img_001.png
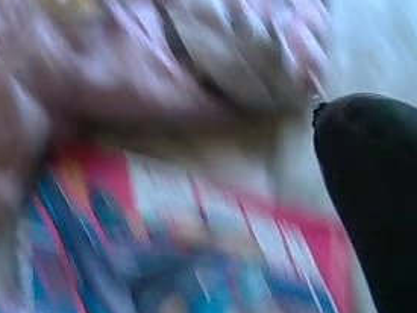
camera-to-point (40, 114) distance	35 centimeters.
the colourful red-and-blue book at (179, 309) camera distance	36 centimeters.
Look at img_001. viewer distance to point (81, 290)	35 centimeters.
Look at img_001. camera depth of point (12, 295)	34 centimeters.
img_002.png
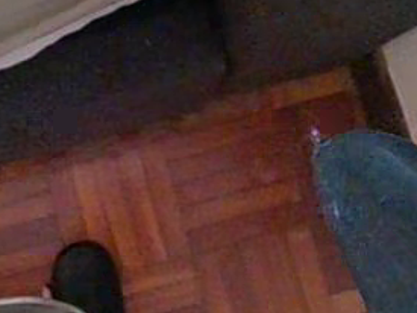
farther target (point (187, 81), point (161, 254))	Point (161, 254).
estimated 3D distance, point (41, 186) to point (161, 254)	15 centimeters.
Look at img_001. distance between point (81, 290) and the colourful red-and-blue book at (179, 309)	6 centimeters.
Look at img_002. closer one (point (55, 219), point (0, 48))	Point (0, 48).
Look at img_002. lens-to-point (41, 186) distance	66 centimeters.
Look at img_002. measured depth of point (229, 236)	68 centimeters.
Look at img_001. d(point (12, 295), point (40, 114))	10 centimeters.
